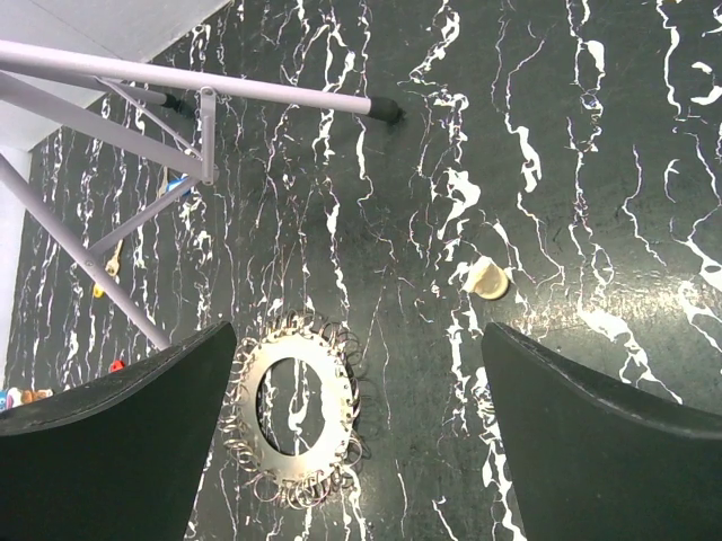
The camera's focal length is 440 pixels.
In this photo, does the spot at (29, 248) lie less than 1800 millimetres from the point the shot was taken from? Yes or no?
yes

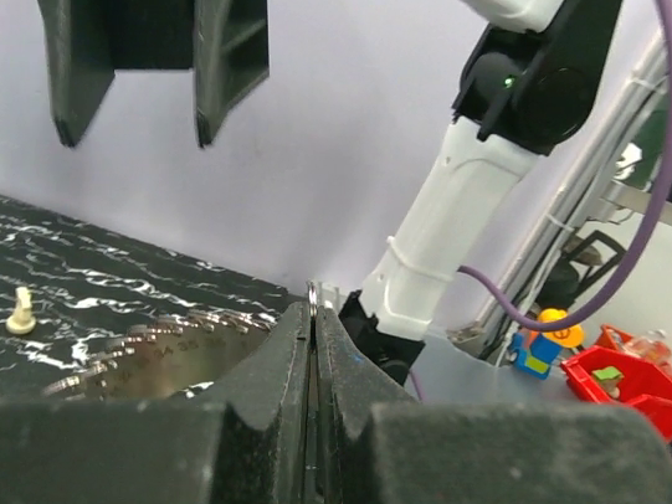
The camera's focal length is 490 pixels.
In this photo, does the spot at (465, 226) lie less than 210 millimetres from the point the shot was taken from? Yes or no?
no

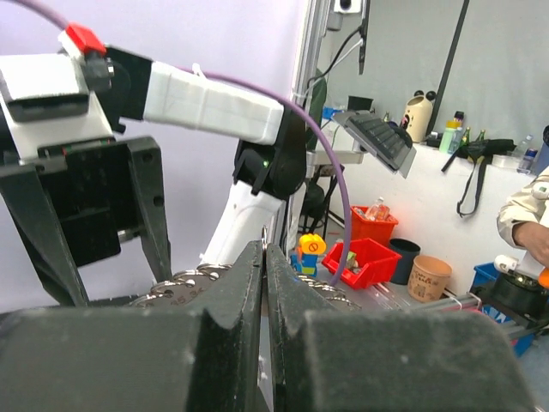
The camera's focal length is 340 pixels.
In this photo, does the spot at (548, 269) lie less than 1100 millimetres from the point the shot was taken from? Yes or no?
yes

